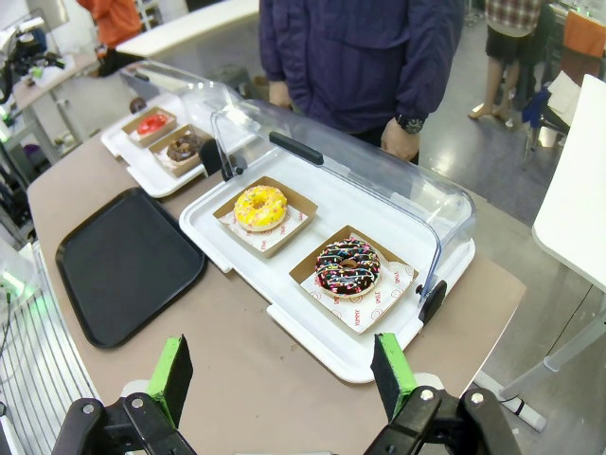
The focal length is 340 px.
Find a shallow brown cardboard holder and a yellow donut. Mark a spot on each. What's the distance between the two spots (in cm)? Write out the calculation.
Shallow brown cardboard holder: pixel (297, 201), depth ≈ 59.4 cm
Yellow donut: pixel (259, 209), depth ≈ 58.1 cm
Difference in the image plane ≈ 6.6 cm
Depth difference = 59.4 − 58.1 = 1.3 cm
Distance = √(difference in the image plane² + depth difference²) = √(6.6² + 1.3²) = 6.7 cm
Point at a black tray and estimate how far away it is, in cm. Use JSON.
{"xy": [127, 261], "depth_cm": 59.3}
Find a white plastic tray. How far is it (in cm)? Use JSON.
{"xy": [344, 350], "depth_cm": 43.2}
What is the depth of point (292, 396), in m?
0.41
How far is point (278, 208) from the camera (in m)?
0.57
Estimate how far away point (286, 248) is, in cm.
55.9
